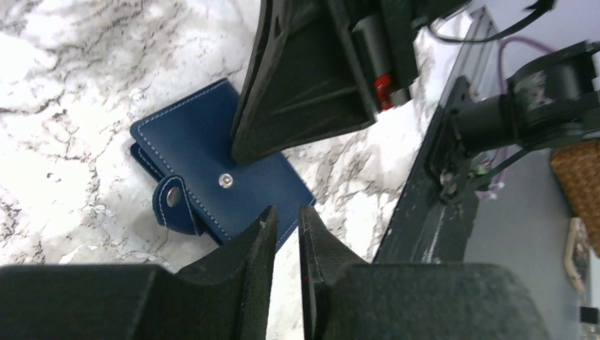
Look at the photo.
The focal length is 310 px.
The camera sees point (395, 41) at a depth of 4.9 inches.
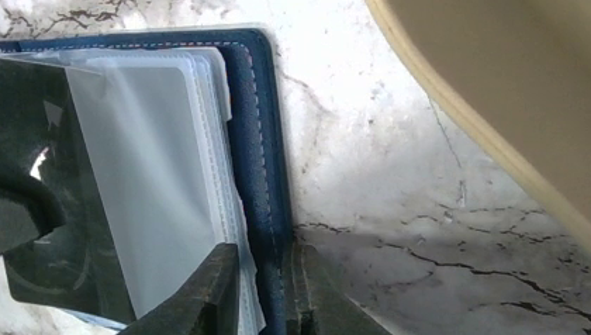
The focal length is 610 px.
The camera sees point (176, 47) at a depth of 6.0 inches.
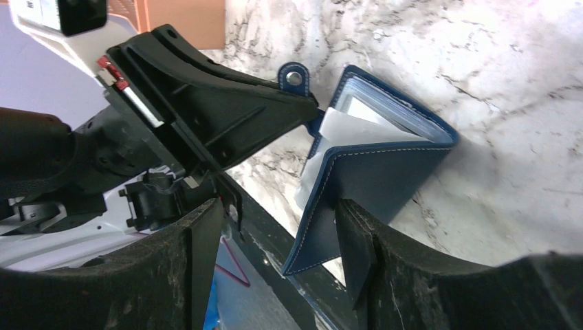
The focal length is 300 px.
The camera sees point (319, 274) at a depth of 12.2 inches.
